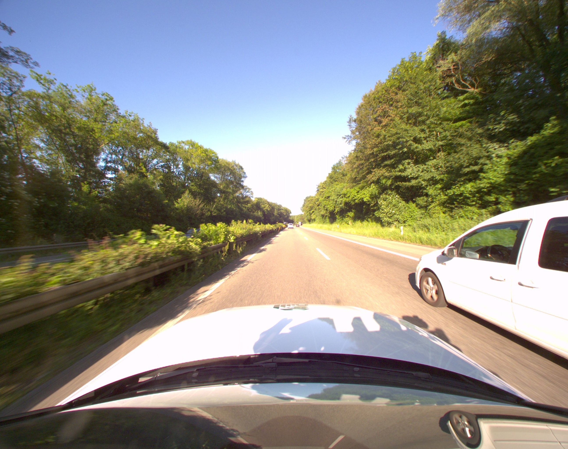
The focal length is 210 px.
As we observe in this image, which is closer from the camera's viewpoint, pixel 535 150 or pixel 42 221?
pixel 535 150

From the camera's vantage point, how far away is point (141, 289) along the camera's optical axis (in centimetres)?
410

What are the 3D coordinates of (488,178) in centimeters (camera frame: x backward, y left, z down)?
(-1218, -1150, -253)

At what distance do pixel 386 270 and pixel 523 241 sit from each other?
4388 millimetres

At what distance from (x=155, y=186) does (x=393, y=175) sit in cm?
3295

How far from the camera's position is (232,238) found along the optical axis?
378 inches

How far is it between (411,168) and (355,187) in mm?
10826

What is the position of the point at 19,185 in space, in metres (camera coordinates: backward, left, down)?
(-15.44, 19.50, -2.73)

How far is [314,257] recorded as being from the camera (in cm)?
947

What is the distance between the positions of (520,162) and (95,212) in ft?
108

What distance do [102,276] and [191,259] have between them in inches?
104

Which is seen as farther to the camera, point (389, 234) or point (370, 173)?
point (370, 173)

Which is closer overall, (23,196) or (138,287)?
(138,287)

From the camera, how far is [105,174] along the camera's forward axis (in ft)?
108

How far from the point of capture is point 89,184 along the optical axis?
3213 cm

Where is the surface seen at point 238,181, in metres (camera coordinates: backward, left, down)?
(-70.48, 16.31, -13.74)

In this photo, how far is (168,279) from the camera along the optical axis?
19.9 feet

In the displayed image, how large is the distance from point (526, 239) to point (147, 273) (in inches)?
237

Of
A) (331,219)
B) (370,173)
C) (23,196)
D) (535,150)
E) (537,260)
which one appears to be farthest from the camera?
(331,219)

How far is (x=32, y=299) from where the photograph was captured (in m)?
2.40

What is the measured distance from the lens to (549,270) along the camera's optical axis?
7.06 feet

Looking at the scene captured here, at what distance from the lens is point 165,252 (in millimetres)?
4957

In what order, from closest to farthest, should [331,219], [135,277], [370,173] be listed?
1. [135,277]
2. [370,173]
3. [331,219]
